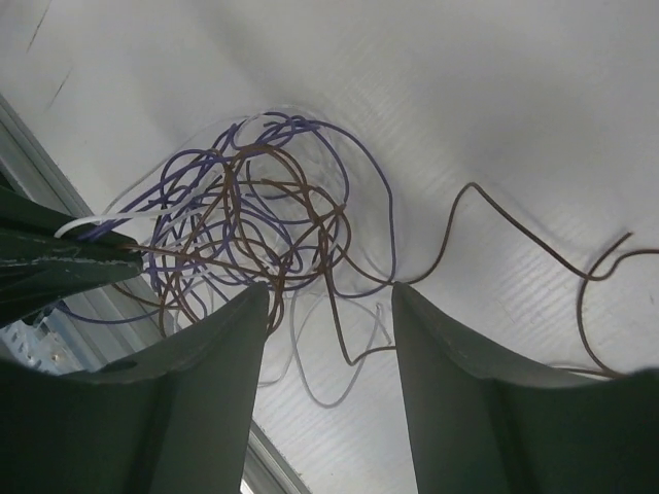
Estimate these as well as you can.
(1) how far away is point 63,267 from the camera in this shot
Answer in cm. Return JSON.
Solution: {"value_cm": 14.2}
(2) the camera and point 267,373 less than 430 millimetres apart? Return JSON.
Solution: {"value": true}
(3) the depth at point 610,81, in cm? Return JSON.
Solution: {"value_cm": 18.1}
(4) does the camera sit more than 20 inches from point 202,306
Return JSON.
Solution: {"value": false}
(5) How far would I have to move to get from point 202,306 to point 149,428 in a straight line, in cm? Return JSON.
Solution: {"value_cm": 22.5}
